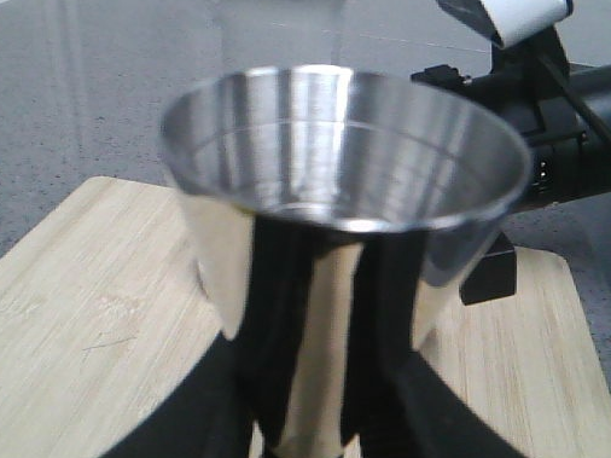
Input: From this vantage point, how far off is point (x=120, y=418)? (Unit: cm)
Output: 22.3 cm.
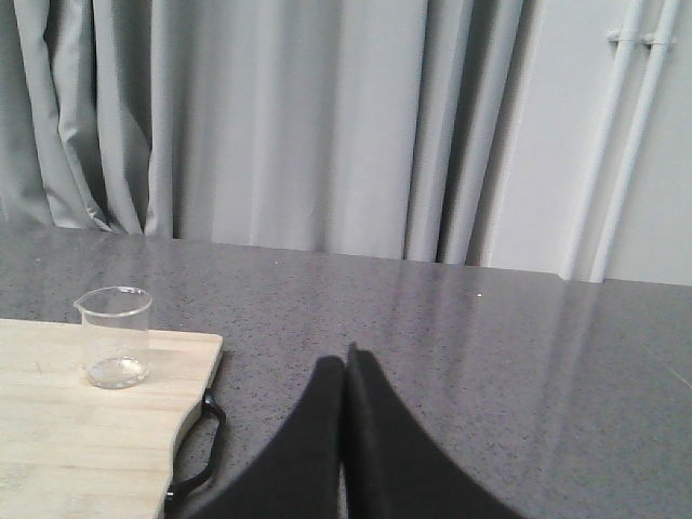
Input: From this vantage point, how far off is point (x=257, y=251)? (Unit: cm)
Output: 77.4 cm.
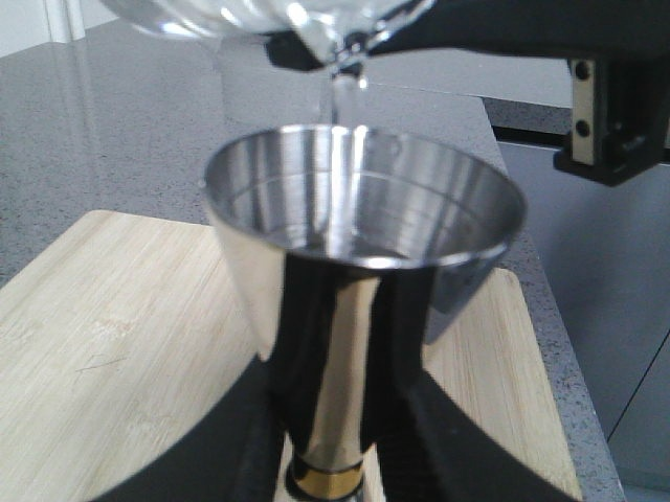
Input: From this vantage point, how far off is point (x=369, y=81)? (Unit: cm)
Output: 74.6 cm.
